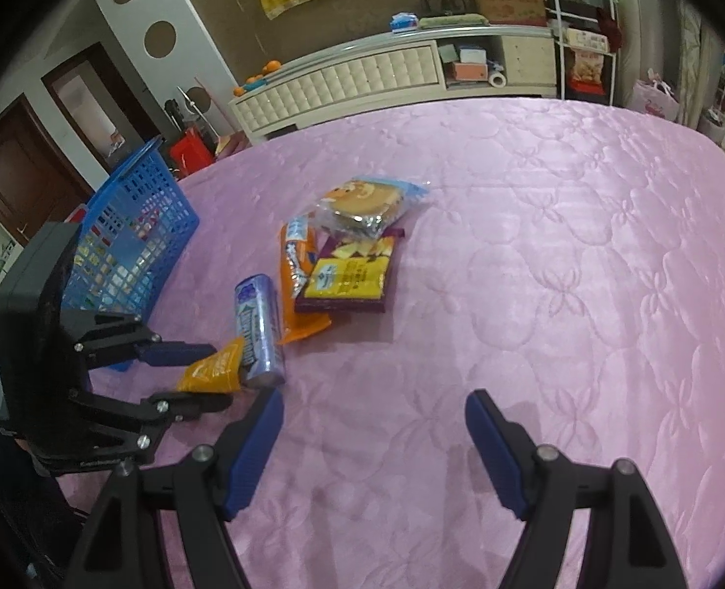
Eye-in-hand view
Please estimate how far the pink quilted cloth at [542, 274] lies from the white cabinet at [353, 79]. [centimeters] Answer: roughly 149.0cm
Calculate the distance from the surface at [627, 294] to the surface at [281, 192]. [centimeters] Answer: roughly 32.9cm
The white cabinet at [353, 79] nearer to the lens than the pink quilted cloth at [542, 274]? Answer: nope
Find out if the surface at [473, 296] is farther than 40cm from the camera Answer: nope
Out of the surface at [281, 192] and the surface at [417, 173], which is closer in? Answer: the surface at [417, 173]
